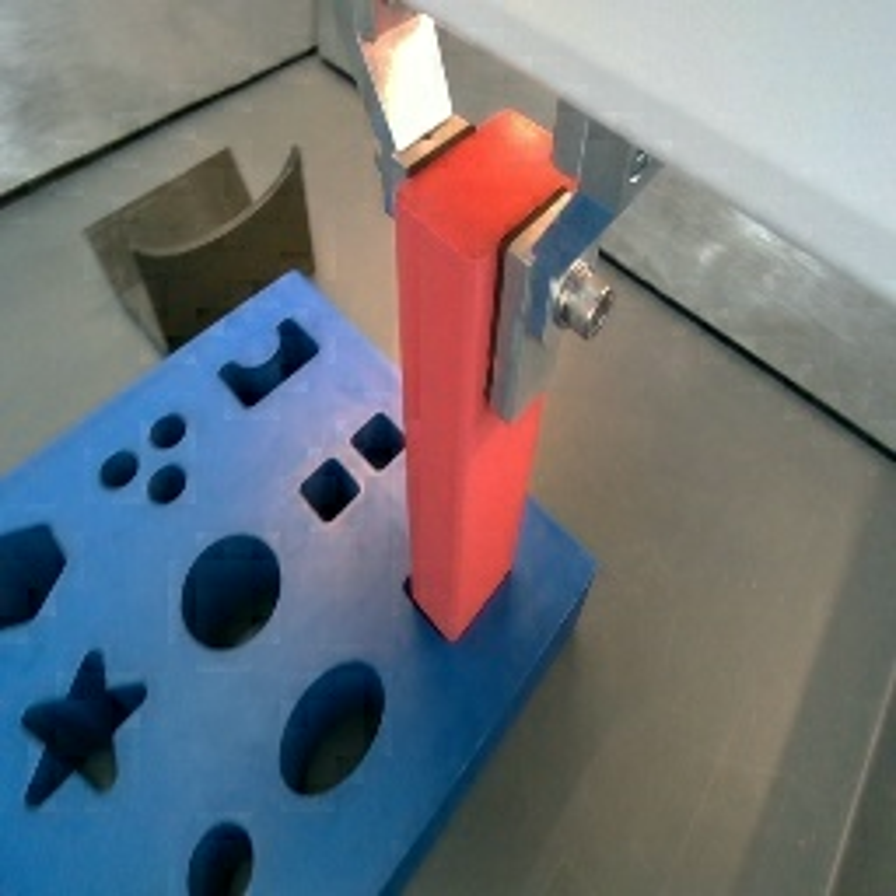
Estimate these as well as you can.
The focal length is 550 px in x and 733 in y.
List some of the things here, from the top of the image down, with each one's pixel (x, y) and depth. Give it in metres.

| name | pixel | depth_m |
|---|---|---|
| curved metal bracket | [190, 285] | 0.346 |
| blue shape sorting board | [218, 670] | 0.222 |

